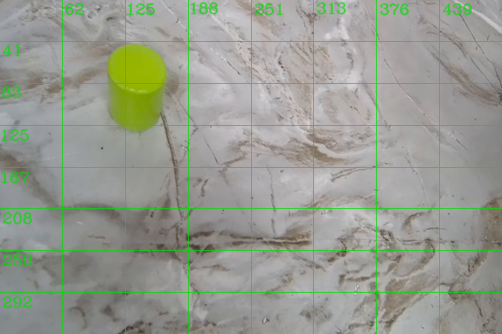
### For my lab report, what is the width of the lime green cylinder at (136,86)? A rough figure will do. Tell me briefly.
The true width of the lime green cylinder at (136,86) is 3 cm.

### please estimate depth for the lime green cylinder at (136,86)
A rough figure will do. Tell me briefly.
The lime green cylinder at (136,86) lies at roughly 19 cm from the camera.

